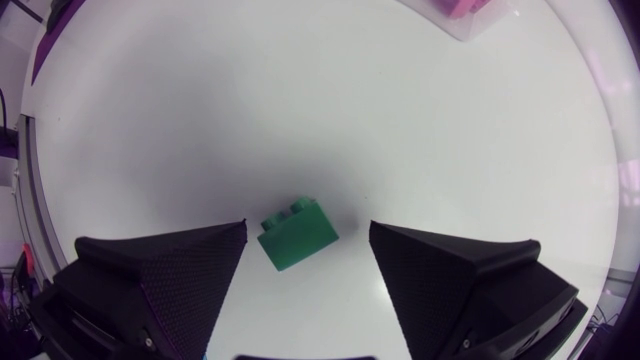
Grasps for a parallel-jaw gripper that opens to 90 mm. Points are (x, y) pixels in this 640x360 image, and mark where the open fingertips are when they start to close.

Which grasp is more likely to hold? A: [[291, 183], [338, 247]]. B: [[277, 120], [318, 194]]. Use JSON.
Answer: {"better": "A", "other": "finger_hits_object"}

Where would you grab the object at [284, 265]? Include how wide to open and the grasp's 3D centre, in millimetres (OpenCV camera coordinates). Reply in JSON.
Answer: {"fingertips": [[275, 188], [320, 261]], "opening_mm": 47, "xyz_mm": [-7, 31, 118]}

